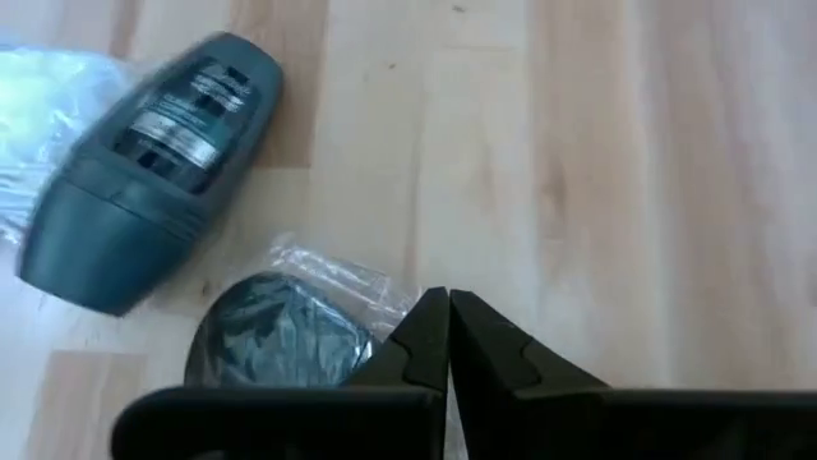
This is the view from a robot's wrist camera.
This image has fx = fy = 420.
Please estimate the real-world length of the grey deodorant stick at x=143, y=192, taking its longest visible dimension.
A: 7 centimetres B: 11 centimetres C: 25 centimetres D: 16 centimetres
B
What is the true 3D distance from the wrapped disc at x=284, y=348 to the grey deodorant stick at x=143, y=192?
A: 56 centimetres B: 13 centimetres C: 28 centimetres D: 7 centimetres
D
